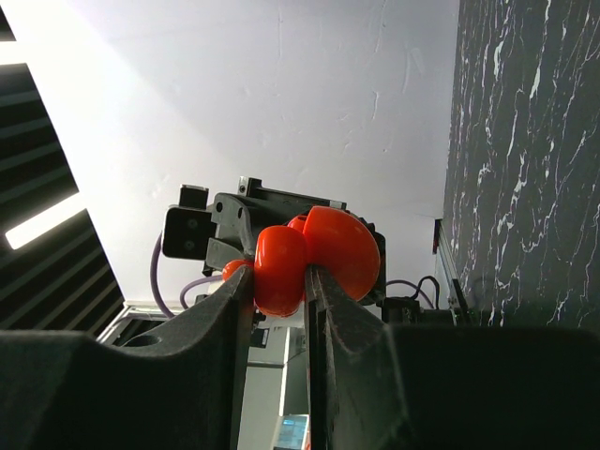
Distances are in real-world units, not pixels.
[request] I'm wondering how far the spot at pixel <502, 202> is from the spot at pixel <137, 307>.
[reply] 1082 mm
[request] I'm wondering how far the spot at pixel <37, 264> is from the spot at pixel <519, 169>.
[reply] 2494 mm
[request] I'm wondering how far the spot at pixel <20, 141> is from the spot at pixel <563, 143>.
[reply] 2526 mm
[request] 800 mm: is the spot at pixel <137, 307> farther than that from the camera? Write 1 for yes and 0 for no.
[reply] 1
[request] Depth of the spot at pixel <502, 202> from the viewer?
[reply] 415 mm
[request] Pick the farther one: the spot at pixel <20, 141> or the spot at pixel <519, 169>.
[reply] The spot at pixel <20, 141>
